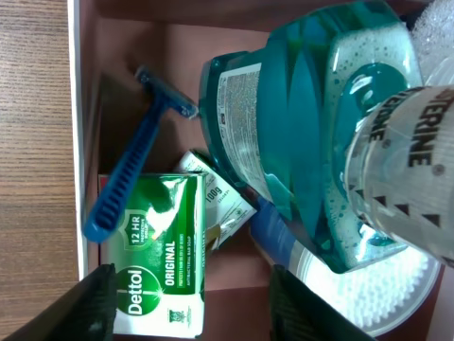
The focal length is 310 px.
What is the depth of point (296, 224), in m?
0.097
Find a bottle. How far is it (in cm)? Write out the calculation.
Pixel: (289, 94)
Edges: (286, 25), (366, 264)
Size in pixels = sqrt((366 - 286)**2 + (264 - 25)**2) = 252 px
Physical size ~ 7.0 cm
Depth = focal length * physical size / size in pixels = 310 * 7.0 / 252 = 8.6 cm
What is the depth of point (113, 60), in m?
0.184
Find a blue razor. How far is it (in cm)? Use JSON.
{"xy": [169, 98], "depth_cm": 19.2}
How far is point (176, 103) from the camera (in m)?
0.193
